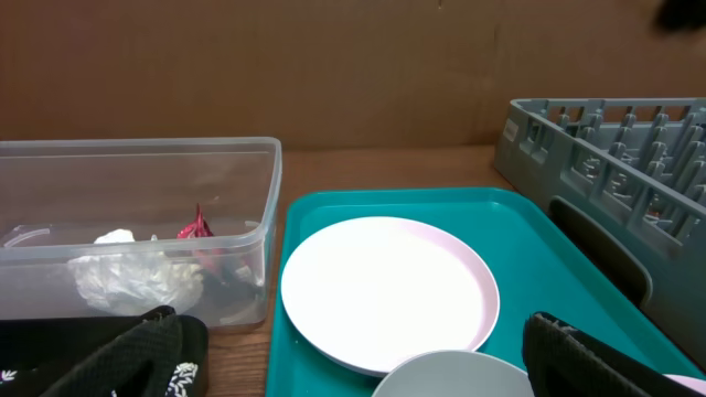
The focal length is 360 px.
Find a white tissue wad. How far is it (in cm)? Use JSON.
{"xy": [128, 282], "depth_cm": 24.4}
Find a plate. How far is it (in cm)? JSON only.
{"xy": [391, 297], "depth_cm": 31.7}
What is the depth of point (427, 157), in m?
0.594
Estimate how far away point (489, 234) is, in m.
0.407
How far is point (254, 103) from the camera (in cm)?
55.8
